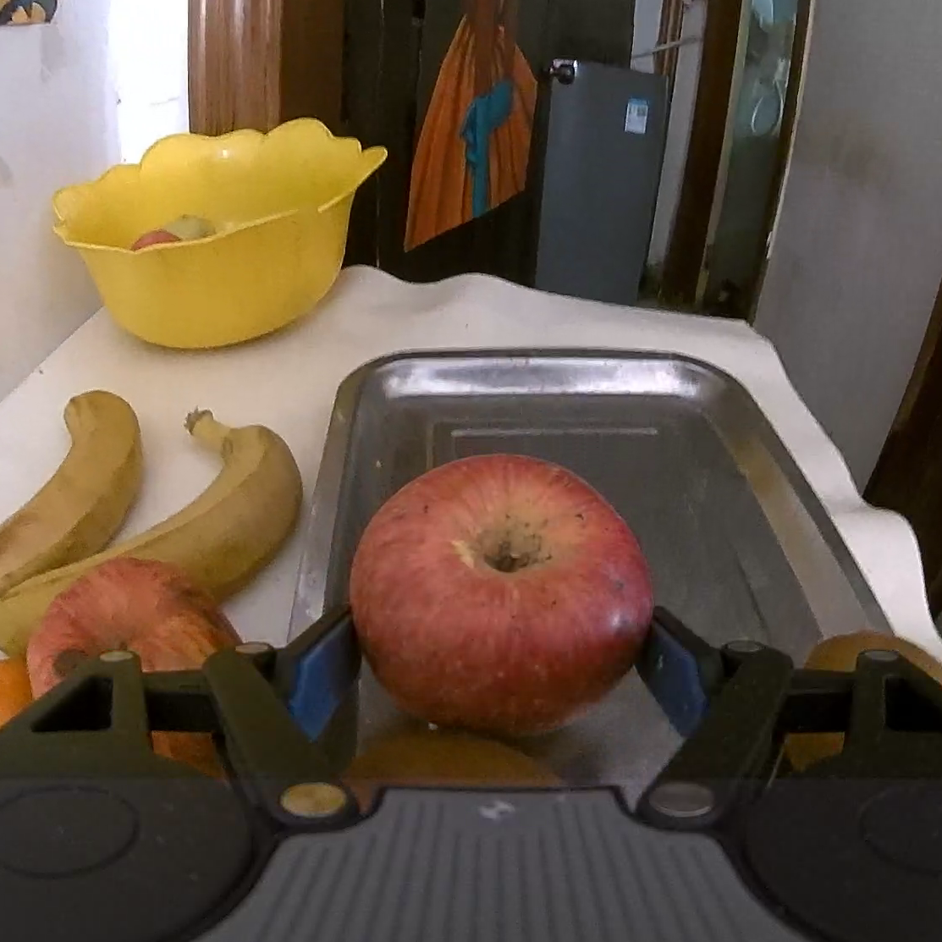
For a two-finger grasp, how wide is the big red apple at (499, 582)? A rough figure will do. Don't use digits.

Sixty-three millimetres.

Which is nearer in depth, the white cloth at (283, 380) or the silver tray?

The silver tray.

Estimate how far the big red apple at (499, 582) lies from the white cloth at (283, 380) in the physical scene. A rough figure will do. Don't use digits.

Two hundred fifty-four millimetres.

